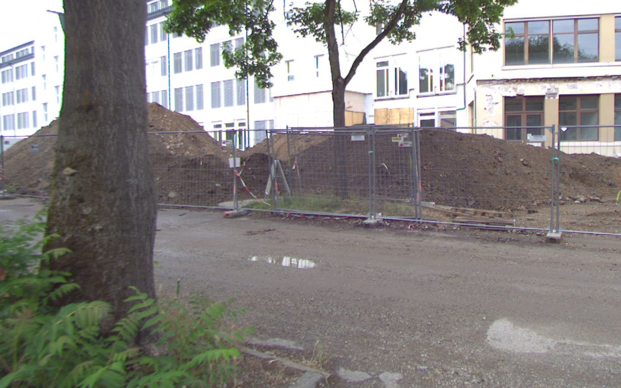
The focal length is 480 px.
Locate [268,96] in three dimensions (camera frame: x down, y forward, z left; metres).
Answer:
(-8.85, 44.82, 3.88)

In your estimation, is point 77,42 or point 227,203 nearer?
point 77,42

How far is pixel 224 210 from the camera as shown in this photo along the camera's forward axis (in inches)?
450

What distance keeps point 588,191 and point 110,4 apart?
1650cm

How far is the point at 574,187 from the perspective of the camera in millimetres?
15301

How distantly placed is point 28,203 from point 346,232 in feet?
34.6

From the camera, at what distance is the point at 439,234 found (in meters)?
8.65

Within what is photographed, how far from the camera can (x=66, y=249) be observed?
783cm

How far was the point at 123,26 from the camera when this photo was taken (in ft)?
9.06

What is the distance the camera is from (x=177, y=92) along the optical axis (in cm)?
5418

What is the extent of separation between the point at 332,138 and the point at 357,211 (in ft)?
5.55

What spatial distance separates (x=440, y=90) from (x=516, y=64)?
26.9 feet

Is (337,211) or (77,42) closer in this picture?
(77,42)

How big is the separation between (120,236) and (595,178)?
15.0 m

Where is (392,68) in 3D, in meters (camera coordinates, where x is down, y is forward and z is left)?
(-9.26, 35.74, -6.36)

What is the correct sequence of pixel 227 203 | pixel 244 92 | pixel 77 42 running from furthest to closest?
pixel 244 92
pixel 227 203
pixel 77 42

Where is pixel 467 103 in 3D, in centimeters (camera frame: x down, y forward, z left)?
(-596, 3164, -1075)

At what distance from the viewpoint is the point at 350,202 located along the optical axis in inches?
437

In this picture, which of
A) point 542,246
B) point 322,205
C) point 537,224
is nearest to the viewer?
point 542,246

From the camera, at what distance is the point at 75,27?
270 cm

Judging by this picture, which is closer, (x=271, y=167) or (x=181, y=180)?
(x=271, y=167)

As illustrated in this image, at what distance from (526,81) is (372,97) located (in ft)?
44.5

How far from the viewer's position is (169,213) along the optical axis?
1180 centimetres
